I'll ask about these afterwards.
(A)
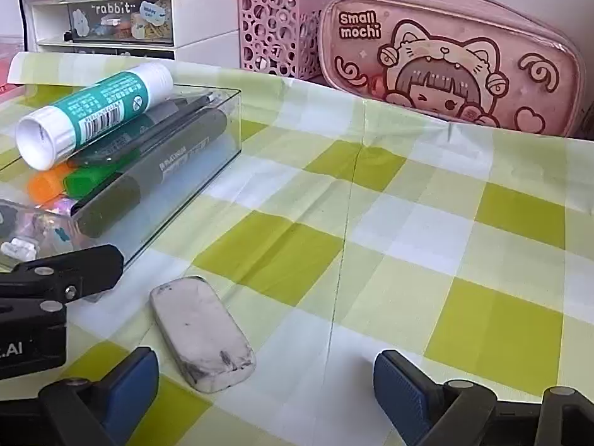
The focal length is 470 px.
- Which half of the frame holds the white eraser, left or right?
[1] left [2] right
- 1
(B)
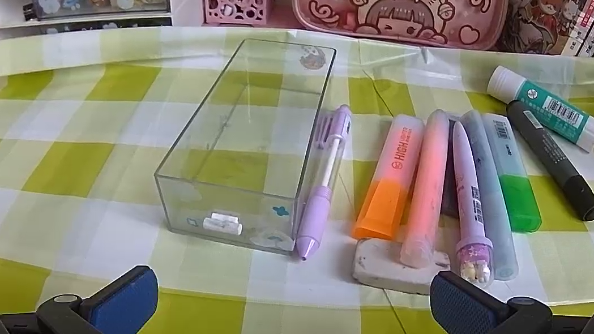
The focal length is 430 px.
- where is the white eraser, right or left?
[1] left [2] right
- 2
